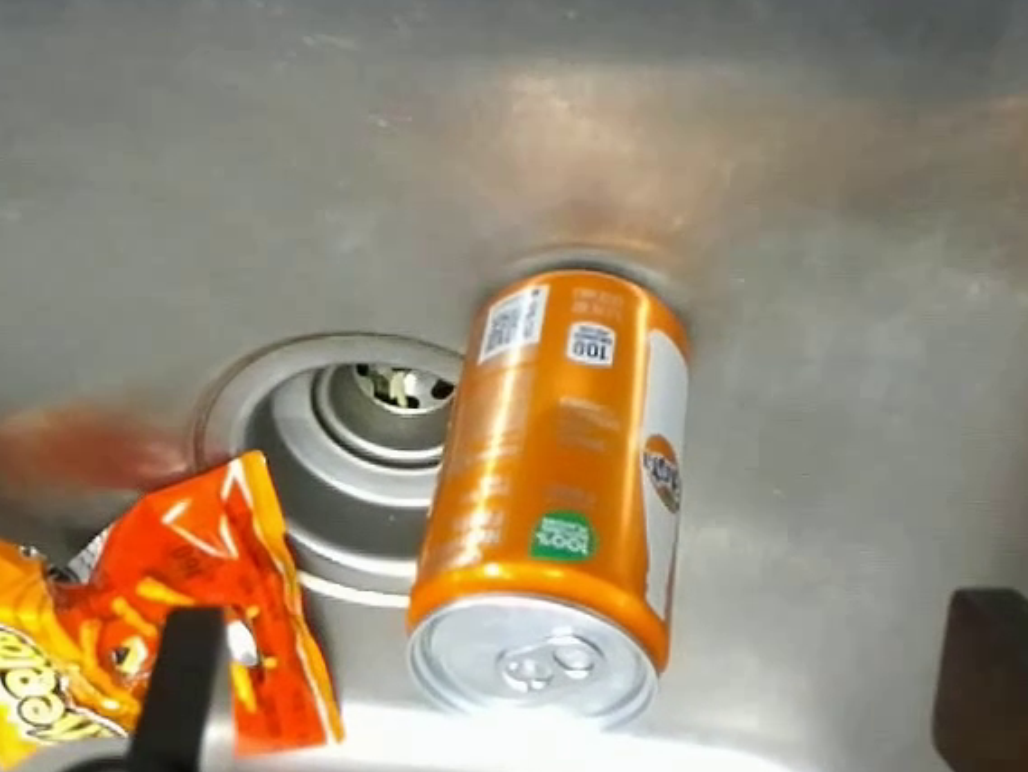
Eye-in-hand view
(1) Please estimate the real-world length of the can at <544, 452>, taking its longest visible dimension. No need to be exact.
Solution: Roughly 11 cm.
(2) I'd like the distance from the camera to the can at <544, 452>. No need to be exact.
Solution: Roughly 29 cm.
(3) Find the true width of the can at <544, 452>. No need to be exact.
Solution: Roughly 5 cm.
